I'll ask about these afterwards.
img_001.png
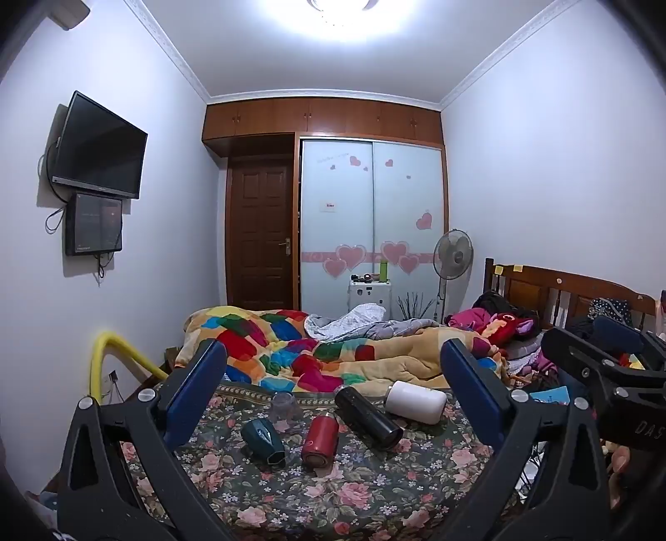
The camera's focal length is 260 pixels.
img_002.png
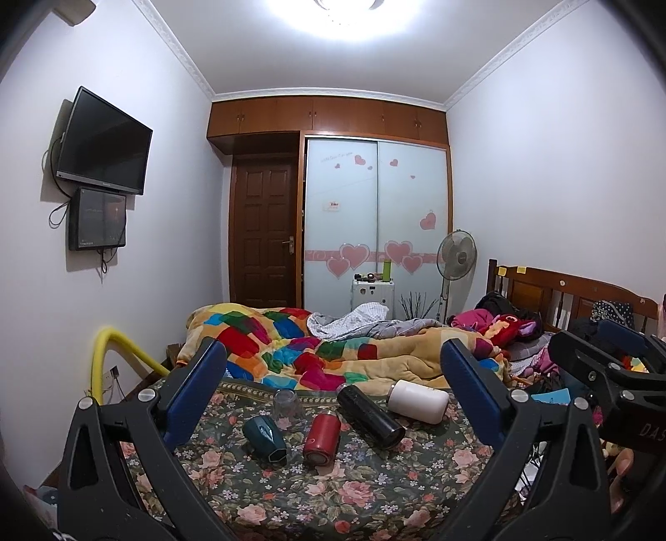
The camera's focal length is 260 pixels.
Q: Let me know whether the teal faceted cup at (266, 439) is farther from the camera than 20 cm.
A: Yep.
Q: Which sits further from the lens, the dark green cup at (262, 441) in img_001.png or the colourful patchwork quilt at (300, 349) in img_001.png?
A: It's the colourful patchwork quilt.
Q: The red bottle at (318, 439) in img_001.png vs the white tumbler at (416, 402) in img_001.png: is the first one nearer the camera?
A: Yep.
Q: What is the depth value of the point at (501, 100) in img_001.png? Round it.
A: 127 cm or so.
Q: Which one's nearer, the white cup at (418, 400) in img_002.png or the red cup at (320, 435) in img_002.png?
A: I'd say the red cup.
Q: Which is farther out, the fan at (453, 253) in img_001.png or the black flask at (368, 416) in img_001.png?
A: Farther: the fan
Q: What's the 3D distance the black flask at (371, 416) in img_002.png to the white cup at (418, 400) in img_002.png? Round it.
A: That's roughly 11 cm.
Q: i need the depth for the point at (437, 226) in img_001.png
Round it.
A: It's about 243 cm away.
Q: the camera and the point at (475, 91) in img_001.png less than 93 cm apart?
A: Nope.
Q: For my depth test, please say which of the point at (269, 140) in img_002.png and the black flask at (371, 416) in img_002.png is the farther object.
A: The point at (269, 140) in img_002.png is the farther one.
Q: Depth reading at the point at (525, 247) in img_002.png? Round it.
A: Close to 134 cm.
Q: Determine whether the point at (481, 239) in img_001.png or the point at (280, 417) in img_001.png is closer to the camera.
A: Pretty sure it's the point at (280, 417) in img_001.png.
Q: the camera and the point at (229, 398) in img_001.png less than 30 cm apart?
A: Nope.
